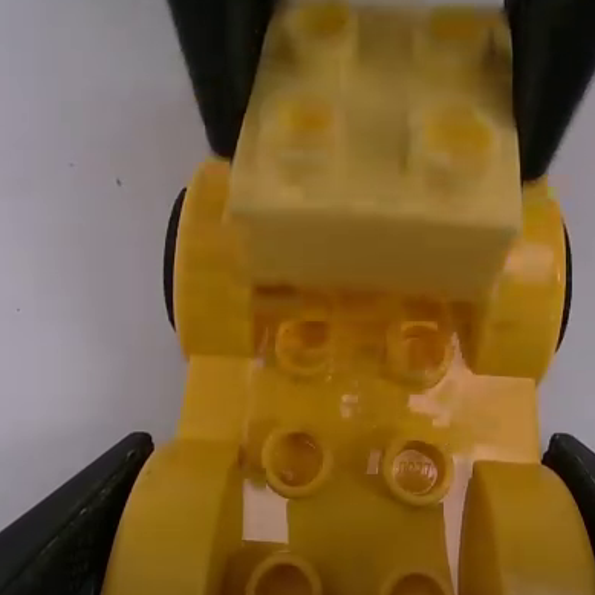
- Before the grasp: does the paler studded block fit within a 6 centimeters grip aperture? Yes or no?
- Yes.
